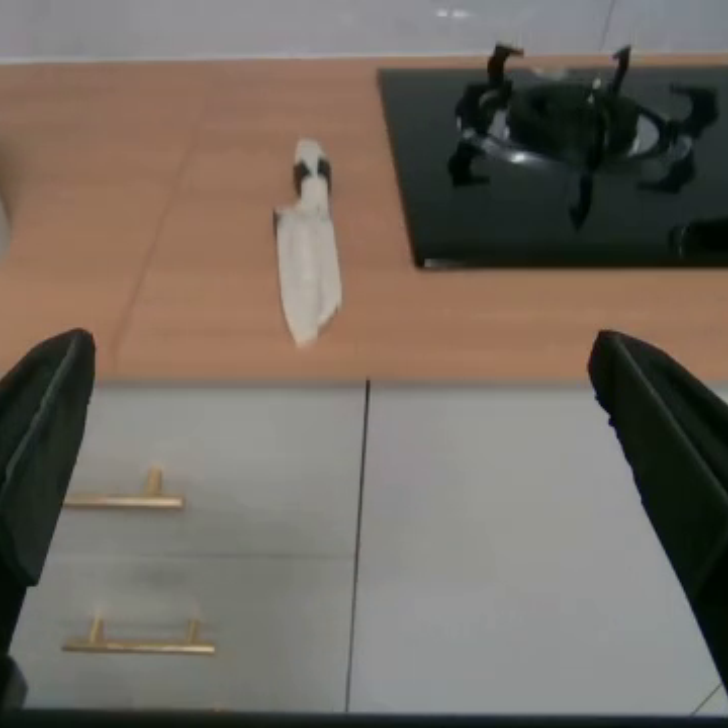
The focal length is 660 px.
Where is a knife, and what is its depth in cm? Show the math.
Pixel: (306, 253)
Edge pixels: (275, 245), (333, 239)
Size in pixels = √((333 - 275)² + (245 - 239)²) = 58 px
True size ≈ 4.1 cm
Distance from the camera = focal length · true size / size in pixels = 660 · 4.1 / 58 = 46.7 cm
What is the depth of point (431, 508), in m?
0.553
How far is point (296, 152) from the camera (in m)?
0.548
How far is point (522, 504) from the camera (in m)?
0.545
